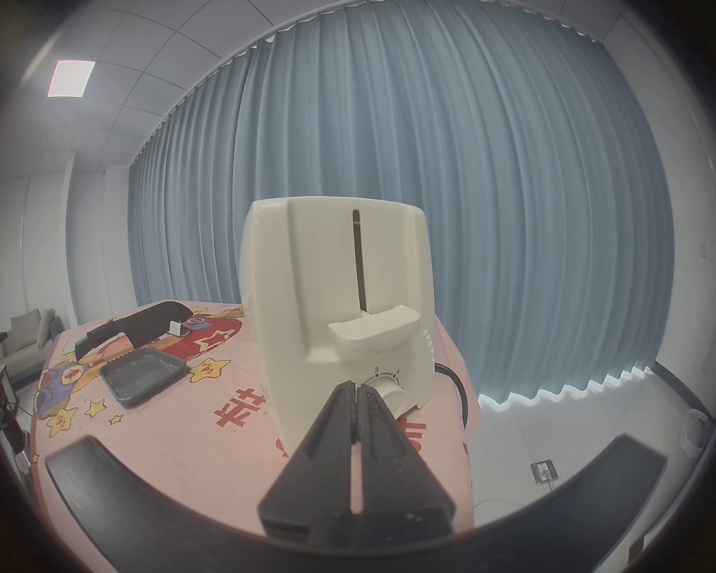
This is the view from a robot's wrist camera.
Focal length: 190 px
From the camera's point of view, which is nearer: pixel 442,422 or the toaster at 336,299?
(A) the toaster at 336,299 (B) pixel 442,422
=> (A) the toaster at 336,299
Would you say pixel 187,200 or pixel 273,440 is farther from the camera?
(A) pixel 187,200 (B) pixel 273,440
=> (A) pixel 187,200
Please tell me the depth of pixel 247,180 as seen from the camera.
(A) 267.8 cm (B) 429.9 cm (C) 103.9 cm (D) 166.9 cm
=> (C) 103.9 cm
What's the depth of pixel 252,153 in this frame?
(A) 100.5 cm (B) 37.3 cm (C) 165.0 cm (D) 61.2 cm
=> (A) 100.5 cm
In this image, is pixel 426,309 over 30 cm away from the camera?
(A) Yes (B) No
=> (B) No
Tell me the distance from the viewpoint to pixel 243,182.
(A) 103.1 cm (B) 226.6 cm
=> (A) 103.1 cm
